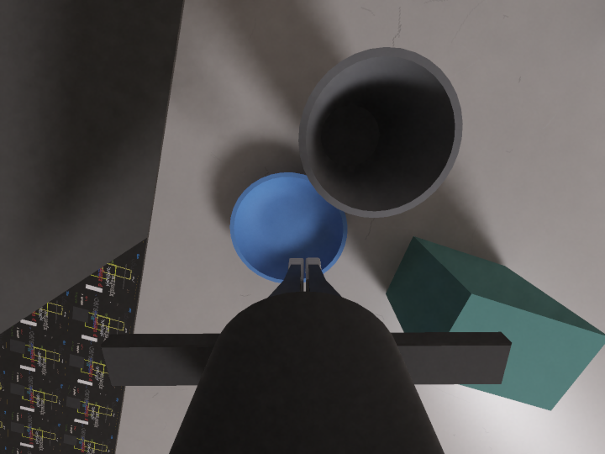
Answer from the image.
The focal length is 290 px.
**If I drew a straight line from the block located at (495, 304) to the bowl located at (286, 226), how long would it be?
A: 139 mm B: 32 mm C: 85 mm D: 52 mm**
A

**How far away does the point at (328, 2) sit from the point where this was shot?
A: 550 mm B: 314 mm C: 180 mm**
C

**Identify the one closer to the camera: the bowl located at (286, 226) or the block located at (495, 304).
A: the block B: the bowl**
A

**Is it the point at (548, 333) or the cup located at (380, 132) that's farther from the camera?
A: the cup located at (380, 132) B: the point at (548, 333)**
A

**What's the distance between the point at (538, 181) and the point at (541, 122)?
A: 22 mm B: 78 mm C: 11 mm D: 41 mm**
D

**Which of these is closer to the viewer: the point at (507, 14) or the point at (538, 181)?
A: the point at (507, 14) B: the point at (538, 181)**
A

